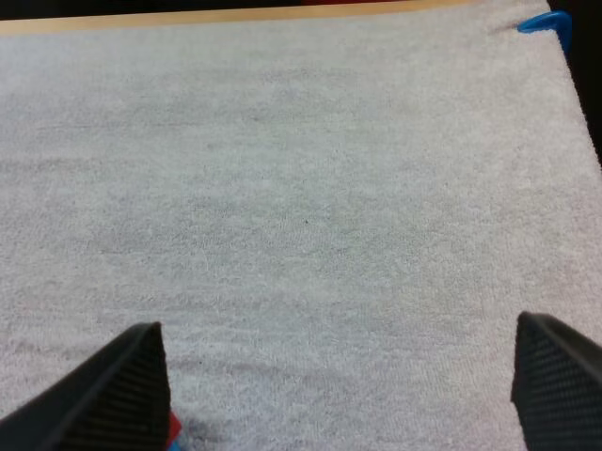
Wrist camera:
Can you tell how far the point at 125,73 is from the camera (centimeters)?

63.9 cm

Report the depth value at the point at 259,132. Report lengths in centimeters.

54.1 cm

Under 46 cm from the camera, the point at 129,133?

no

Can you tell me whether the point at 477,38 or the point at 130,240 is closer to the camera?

the point at 130,240

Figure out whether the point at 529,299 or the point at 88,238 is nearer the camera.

the point at 529,299

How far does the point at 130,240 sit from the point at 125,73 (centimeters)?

25.3 cm

